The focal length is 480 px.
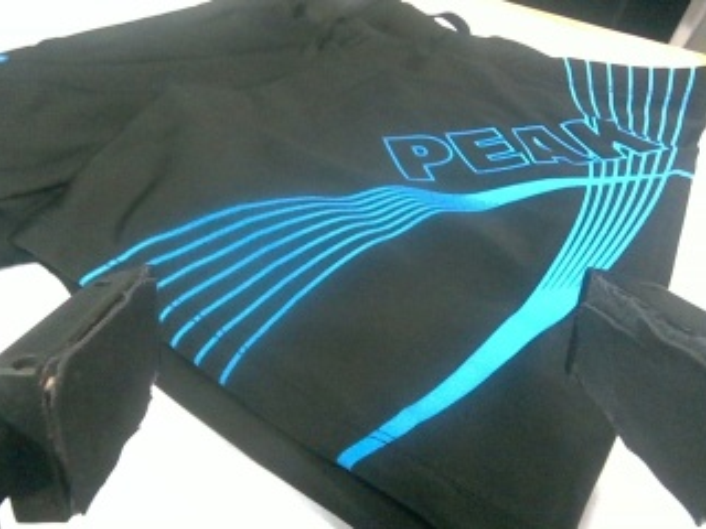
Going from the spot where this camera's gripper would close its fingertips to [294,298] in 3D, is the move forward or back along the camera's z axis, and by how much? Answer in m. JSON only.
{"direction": "forward", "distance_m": 0.052}

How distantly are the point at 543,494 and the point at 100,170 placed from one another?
0.184 metres

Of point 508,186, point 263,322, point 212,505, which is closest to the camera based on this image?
point 212,505

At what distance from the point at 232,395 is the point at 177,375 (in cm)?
1.8

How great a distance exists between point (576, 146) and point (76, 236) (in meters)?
0.239

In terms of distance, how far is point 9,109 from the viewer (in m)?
0.235

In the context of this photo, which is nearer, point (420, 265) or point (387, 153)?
point (420, 265)

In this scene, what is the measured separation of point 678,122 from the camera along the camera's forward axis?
0.898 feet

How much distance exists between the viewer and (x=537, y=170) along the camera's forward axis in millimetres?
238

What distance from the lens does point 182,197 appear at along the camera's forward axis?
176mm

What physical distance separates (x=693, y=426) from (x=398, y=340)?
0.313ft

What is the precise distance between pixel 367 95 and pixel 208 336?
0.607ft

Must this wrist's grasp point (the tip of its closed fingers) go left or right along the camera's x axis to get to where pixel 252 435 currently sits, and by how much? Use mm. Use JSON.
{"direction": "left", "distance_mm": 28}

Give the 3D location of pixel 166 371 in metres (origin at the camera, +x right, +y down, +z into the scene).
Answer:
(-0.057, 0.033, 0.142)

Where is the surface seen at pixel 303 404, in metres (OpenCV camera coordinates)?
(-0.014, 0.040, 0.137)

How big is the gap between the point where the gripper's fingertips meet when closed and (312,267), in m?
0.063

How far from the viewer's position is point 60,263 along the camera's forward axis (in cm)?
15.6

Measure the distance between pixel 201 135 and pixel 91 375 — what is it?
0.154 m

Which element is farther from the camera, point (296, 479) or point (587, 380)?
point (296, 479)

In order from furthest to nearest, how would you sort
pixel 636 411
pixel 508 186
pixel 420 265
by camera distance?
pixel 508 186
pixel 420 265
pixel 636 411

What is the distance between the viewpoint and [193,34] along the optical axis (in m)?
0.333

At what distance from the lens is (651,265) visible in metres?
0.195

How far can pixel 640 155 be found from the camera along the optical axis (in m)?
0.253

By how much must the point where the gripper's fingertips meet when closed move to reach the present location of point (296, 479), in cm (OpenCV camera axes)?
(-1.5, 5.0, 1.2)

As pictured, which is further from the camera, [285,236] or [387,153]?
[387,153]

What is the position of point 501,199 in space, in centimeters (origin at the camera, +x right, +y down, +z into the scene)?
(6.6, -2.9, 21.9)

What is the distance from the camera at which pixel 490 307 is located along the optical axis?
6.73 inches
